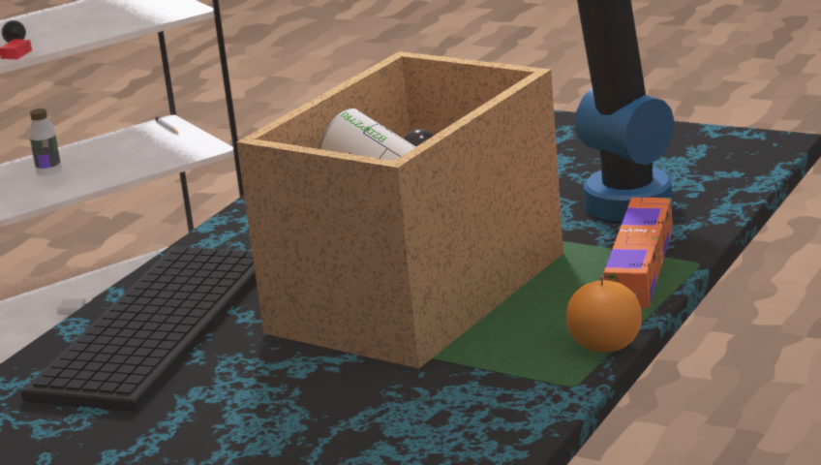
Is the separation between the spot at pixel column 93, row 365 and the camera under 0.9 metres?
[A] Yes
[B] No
[B]
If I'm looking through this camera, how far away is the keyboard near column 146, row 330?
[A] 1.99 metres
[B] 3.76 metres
[A]
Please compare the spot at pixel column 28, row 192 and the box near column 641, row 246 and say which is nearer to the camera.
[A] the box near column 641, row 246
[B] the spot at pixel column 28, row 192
[A]
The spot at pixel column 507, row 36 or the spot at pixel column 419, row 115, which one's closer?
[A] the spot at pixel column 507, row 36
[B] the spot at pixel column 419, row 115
[B]
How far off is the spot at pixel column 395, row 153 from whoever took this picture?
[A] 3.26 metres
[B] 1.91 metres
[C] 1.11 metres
[B]
